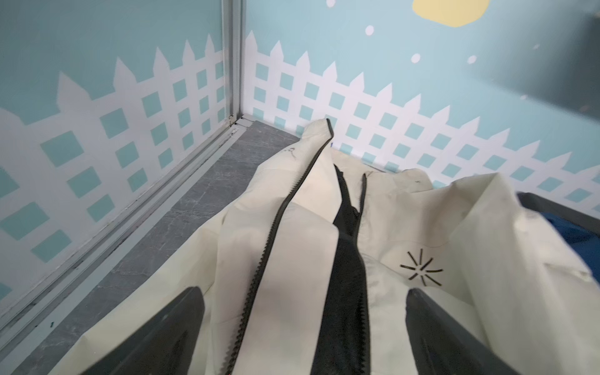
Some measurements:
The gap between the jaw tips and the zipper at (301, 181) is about 8.0 inches.
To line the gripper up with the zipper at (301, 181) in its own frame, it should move 0.1 inches left and 1.7 inches down.
